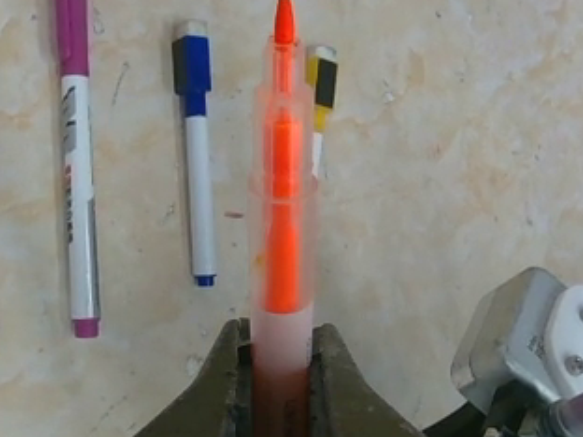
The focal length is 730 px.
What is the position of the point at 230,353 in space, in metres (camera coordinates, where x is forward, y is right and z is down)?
(0.122, -0.010, 0.023)

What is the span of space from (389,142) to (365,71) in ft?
0.125

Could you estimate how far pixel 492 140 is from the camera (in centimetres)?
42.4

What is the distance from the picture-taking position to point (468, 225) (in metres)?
0.408

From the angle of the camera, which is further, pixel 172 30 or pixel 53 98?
pixel 172 30

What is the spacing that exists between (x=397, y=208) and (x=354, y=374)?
27.1 cm

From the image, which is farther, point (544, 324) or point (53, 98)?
point (53, 98)

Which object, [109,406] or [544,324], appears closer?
[544,324]

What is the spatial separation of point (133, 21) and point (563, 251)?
29.8cm

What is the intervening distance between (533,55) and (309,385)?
38.5cm

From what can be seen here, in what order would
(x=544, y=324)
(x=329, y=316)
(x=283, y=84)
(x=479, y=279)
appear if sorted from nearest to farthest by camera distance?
(x=283, y=84) → (x=544, y=324) → (x=329, y=316) → (x=479, y=279)

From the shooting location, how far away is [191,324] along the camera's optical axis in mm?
307

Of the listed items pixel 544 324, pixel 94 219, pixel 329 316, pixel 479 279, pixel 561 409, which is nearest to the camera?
pixel 561 409

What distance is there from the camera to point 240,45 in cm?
33.1

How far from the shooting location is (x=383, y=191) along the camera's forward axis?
374mm

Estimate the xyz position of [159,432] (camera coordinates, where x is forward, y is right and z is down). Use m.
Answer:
(0.089, -0.016, 0.027)

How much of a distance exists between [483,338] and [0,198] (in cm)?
17.7

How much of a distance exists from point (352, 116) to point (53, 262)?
16.4 cm

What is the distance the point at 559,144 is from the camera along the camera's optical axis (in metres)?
0.460

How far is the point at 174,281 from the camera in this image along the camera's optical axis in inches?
11.97

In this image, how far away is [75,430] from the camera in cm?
27.6

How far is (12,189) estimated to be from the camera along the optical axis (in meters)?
0.269

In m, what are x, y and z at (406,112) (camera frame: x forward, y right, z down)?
(0.387, 0.060, -0.055)
